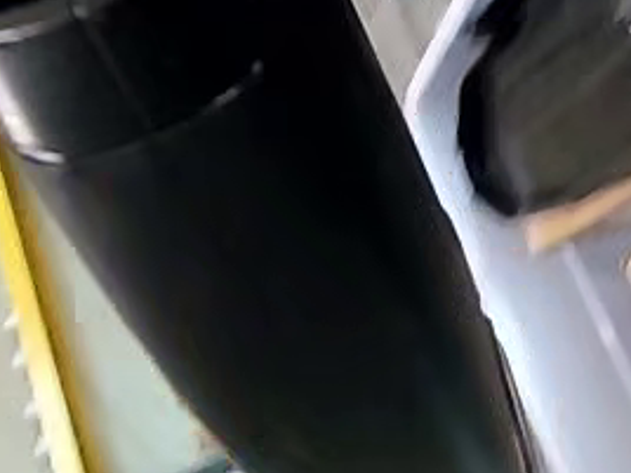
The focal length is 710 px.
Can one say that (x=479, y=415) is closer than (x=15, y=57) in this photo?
No

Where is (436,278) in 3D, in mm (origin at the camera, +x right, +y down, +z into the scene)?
(12, 4, 70)

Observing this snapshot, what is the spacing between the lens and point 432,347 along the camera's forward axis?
0.072m

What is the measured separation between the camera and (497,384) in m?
0.080

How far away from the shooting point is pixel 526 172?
447mm

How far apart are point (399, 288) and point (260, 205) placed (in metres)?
0.016

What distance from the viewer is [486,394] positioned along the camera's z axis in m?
0.078

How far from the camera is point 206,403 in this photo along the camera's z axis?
0.073 m

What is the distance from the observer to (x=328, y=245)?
63 mm

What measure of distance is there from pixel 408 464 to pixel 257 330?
0.97 inches

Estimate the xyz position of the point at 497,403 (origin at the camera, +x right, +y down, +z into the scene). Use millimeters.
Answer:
(21, 19, 80)

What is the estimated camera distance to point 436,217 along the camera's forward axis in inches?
2.82

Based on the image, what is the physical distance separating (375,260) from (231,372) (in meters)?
0.017

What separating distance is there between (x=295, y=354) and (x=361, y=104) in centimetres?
2.4

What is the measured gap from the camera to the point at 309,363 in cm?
6.9

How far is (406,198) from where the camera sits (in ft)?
0.218

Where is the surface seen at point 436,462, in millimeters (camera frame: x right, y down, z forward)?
(13, 24, 79)
